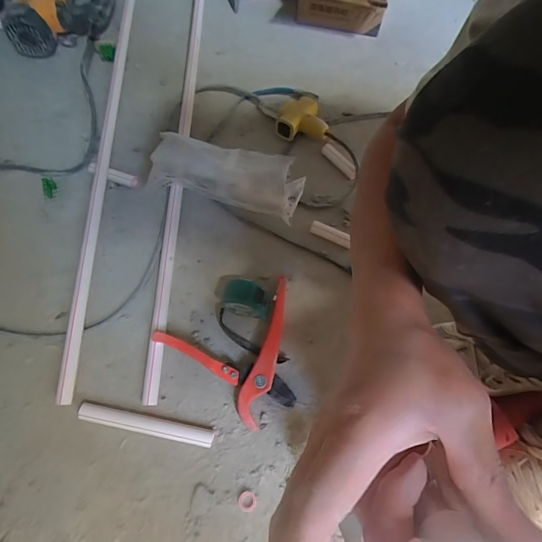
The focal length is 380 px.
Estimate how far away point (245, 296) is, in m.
0.516
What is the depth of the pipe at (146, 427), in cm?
48.2
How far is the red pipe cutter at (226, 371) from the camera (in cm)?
51.8
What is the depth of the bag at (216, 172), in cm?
62.0
